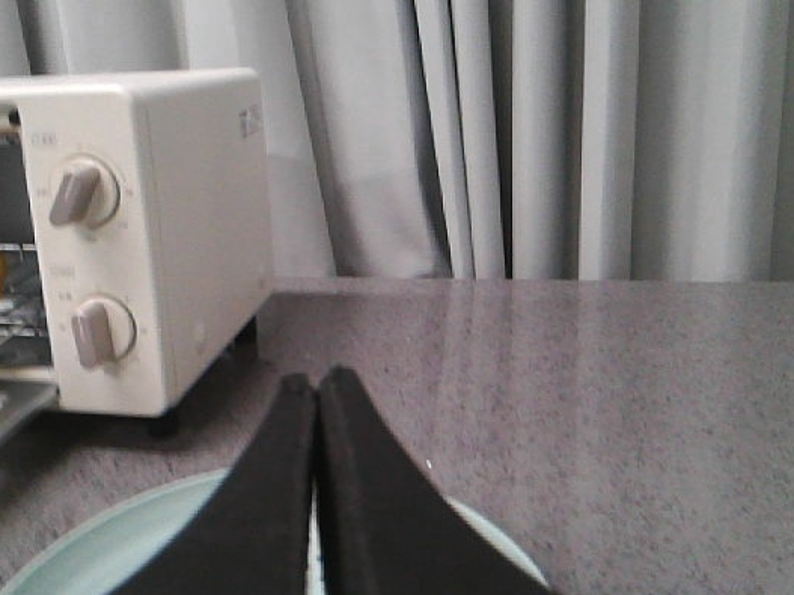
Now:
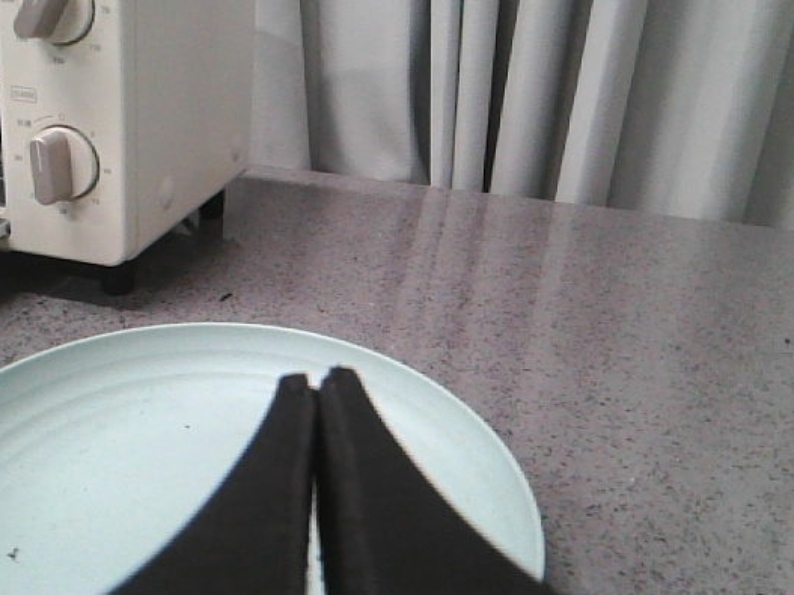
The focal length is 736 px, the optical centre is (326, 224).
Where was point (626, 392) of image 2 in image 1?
[660, 488]
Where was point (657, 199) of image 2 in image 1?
[680, 265]
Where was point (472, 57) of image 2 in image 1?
[476, 154]
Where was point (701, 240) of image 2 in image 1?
[727, 305]
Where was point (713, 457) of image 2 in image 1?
[750, 550]
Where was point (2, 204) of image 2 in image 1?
[50, 366]
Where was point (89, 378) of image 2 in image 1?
[144, 540]
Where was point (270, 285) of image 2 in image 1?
hidden
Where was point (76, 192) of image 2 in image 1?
[116, 353]
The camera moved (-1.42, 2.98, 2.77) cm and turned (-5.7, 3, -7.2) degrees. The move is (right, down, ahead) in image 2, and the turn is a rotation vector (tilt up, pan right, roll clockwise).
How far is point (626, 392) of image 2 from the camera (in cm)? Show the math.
Same point in image 1: (660, 488)
Lens distortion: small
Without the rotation = (660, 488) rotated by (5.7, -3, 7.2) degrees = (576, 439)
Parallax in x = 576 - 626 = -50 px
Pixels from centre = 576 - 326 = 250 px
Depth = (focal length · move right - pixels from centre · move ahead) / parallax = (736 · (-1.42) - 250 · 2.77) / (-50) = (-1045.12 - 692.5) / (-50) = -1737.62 / (-50) = 34.8 cm
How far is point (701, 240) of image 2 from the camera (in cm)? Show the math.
Same point in image 1: (727, 305)
Lens distortion: small
Without the rotation = (727, 305) rotated by (5.7, -3, 7.2) degrees = (667, 276)
Parallax in y = 276 - 240 = 36 px
Pixels from centre = 276 - 224 = 52 px
Depth = (focal length · move down - pixels from centre · move ahead) / parallax = (736 · 2.98 - 52 · 2.77) / 36 = (2193.28 - 144.04) / 36 = 2049.24 / 36 = 56.9 cm
